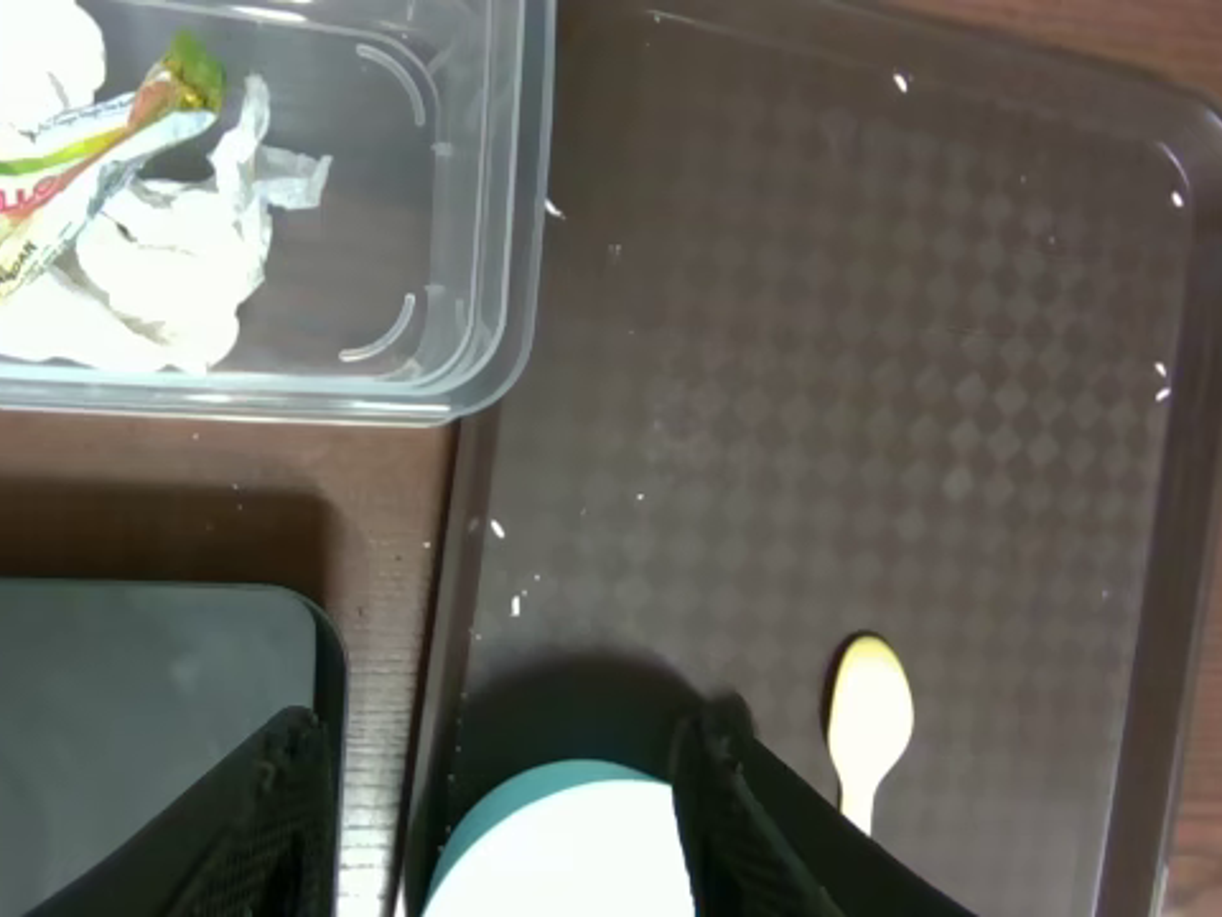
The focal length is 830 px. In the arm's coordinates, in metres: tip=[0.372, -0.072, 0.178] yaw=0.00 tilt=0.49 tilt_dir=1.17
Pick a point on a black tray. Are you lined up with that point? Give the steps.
Black tray: at (861, 421)
Going straight down, the gripper lands at: (382, 555)
Offset right in the picture ≈ 0.176 m
Offset up in the picture ≈ 0.047 m
Picture right, in the arm's axes = (cos(yaw), sin(yaw)) = (cos(0.00), sin(0.00)) = (1.000, 0.000)
Picture up, in the arm's axes = (-sin(yaw), cos(yaw)) = (0.000, 1.000)
Move = offset right × picture right + offset up × picture up = 0.176 × (1.000, 0.000) + 0.047 × (0.000, 1.000) = (0.176, 0.047) m
Target = tip + move = (0.372, -0.072) + (0.176, 0.047) = (0.548, -0.025) m
Distance to move = √(0.176² + 0.047²) = 0.182 m
Lined up (within 0.02 m)? 0.182 ≥ 0.02, so no
